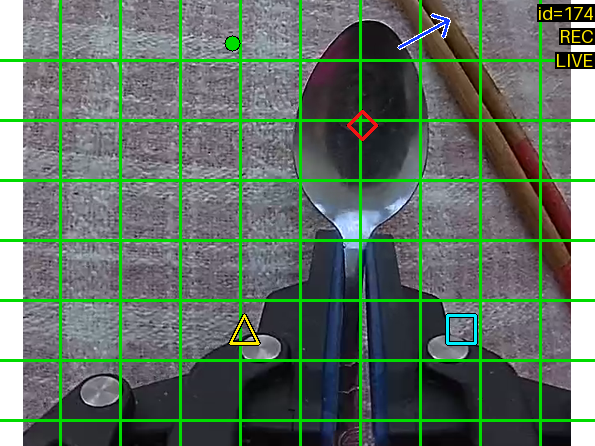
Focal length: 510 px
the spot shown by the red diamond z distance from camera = 5 in
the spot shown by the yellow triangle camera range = 5 in
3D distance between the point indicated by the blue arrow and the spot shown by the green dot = 3 in
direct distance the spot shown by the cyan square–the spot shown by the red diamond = 3 in
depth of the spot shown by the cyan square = 6 in
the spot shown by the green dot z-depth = 6 in
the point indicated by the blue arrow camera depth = 6 in
